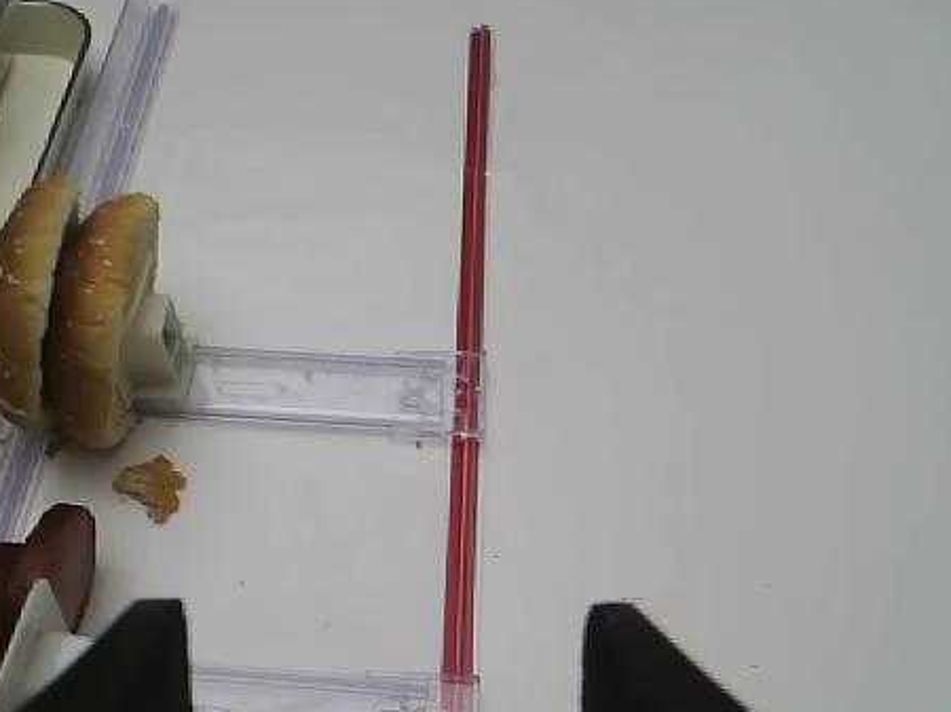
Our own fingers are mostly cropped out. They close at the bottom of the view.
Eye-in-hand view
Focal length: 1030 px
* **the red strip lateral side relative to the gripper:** right
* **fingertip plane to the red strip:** 24.3 cm
